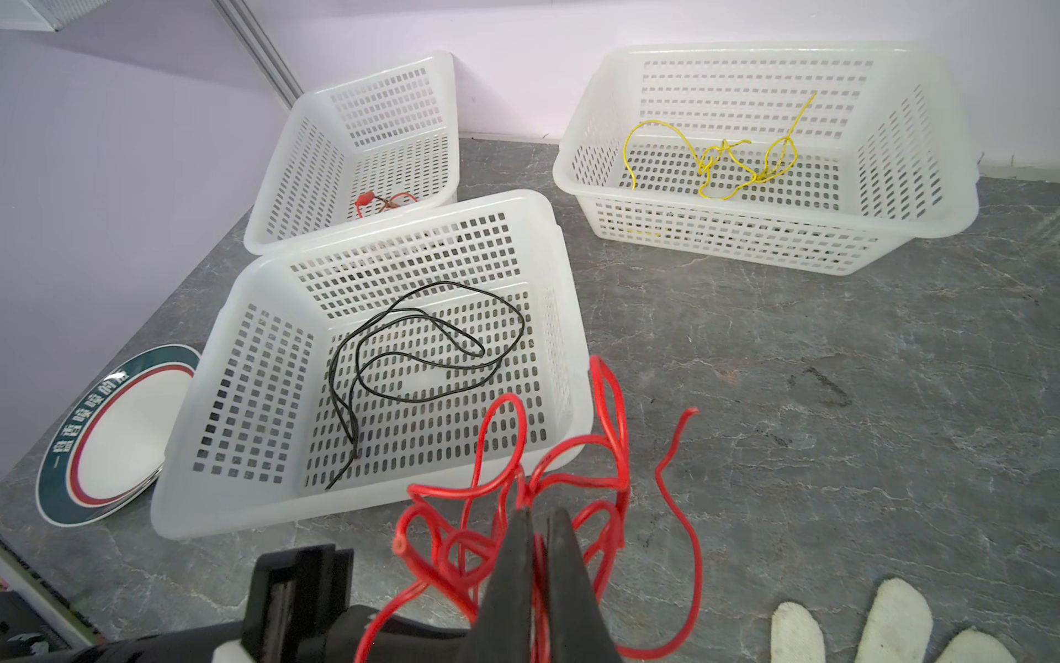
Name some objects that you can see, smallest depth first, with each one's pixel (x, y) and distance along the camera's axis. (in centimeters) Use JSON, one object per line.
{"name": "white plastic basket", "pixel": [256, 439], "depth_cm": 36.3}
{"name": "white plastic basket", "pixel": [886, 159], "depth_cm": 39.1}
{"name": "white plate", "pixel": [110, 448], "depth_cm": 44.0}
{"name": "yellow wire", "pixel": [705, 162], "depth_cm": 49.9}
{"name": "white plastic basket", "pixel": [389, 133], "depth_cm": 65.6}

